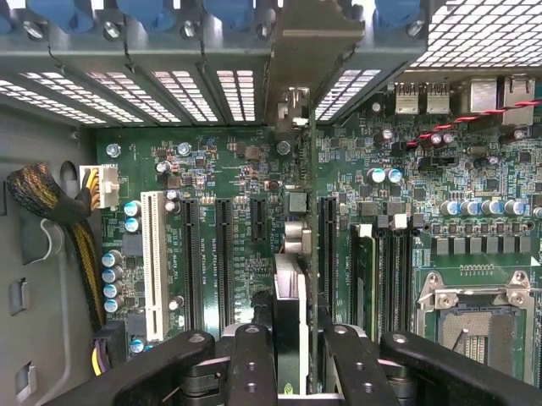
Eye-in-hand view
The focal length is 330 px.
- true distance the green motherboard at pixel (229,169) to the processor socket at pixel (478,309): 0.176 meters.
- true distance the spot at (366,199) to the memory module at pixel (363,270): 0.044 meters.
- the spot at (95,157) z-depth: 0.196 meters.
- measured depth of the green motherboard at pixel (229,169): 0.199 meters.
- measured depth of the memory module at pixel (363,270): 0.185 meters.
